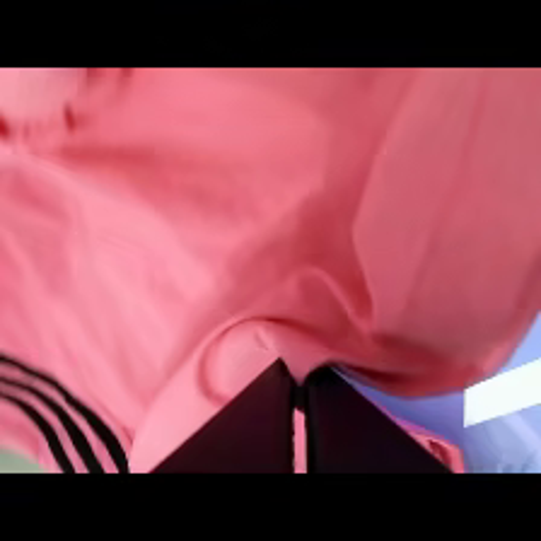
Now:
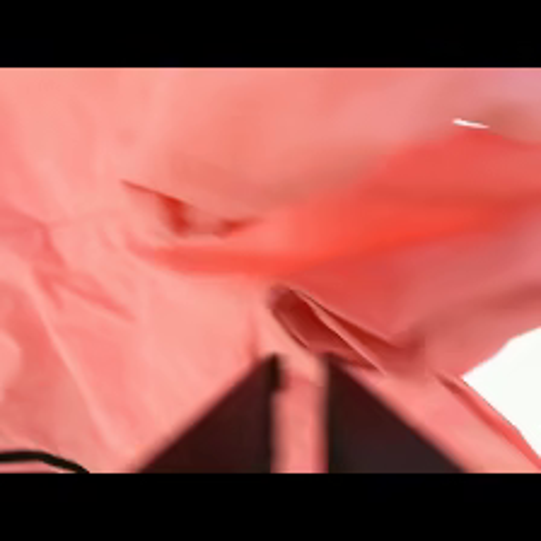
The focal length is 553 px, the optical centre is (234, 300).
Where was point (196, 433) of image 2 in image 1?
on the gripper
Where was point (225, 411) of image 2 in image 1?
on the gripper
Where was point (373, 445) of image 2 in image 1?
on the gripper
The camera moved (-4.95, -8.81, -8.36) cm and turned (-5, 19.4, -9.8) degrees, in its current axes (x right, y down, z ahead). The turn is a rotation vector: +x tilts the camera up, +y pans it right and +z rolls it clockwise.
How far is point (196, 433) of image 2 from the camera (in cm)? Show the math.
Same point in image 1: it moves with the camera, so can't triangulate
Depth ~ 11.4 cm
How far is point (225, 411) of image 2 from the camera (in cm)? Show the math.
Same point in image 1: it moves with the camera, so can't triangulate
Depth ~ 12.4 cm
